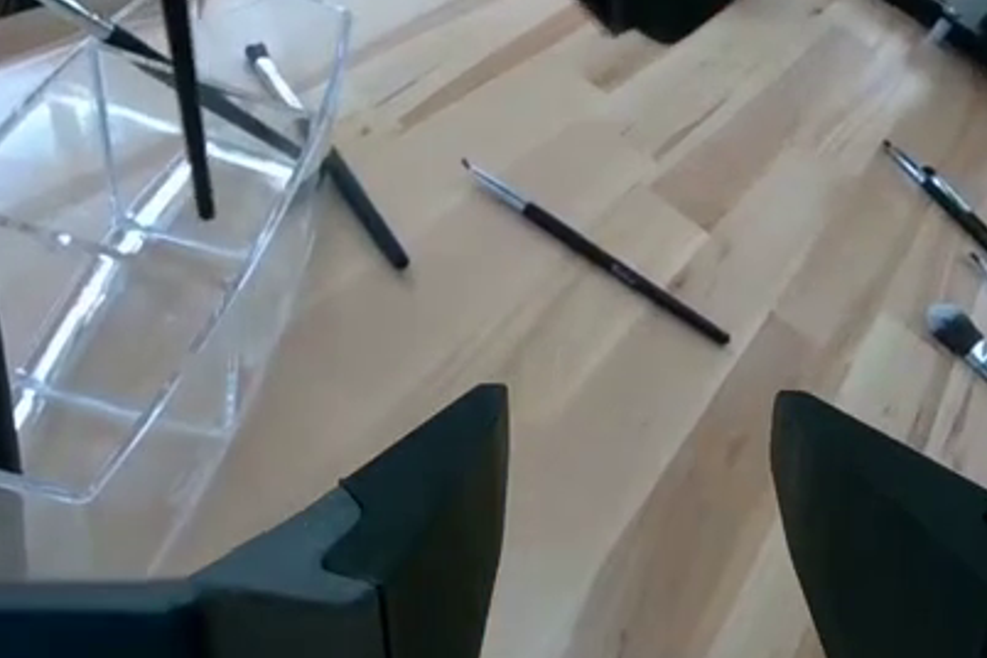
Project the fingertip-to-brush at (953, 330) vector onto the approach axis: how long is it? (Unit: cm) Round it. 27
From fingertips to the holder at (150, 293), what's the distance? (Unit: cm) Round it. 22
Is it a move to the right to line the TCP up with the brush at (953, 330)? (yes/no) yes
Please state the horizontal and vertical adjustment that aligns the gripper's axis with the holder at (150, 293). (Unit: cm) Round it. 16 left, 4 down
